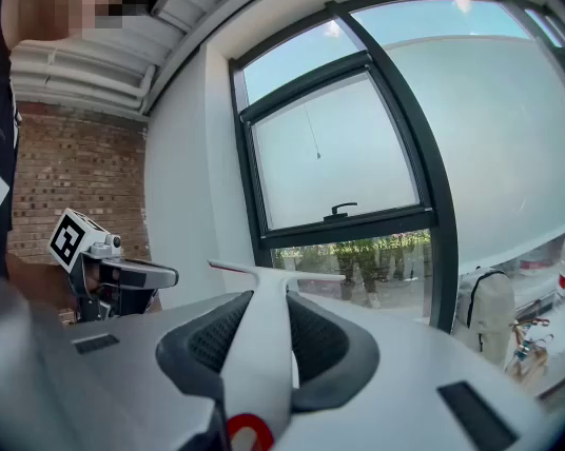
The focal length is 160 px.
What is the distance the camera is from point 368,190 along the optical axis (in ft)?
2.32

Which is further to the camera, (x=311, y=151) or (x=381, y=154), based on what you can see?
(x=311, y=151)

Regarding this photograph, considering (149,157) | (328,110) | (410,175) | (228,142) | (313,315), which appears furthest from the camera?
(149,157)

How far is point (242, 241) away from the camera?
86.7 cm

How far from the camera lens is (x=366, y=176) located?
701mm

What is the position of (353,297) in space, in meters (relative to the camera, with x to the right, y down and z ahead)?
(0.389, 0.396, 0.804)

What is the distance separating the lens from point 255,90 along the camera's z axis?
917 mm

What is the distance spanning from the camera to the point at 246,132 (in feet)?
2.98

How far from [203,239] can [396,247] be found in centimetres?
95.3

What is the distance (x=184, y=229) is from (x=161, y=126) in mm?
971

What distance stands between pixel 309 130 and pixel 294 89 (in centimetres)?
25.7

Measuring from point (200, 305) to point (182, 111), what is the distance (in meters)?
1.27

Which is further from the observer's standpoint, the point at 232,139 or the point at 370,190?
the point at 232,139

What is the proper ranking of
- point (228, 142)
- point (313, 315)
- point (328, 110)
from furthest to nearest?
point (228, 142) → point (328, 110) → point (313, 315)

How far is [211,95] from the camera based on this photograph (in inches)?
29.35

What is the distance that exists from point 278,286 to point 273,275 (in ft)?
0.04

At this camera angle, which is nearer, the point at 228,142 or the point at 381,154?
the point at 381,154

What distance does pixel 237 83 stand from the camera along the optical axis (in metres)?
0.91

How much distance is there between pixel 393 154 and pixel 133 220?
1.98 meters

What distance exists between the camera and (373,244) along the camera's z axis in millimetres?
734

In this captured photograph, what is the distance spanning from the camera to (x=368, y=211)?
717 millimetres

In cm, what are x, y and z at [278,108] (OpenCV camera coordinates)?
(-1.3, -70.4, 81.1)

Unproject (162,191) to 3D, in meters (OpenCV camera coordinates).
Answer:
(-0.879, -0.242, 0.971)
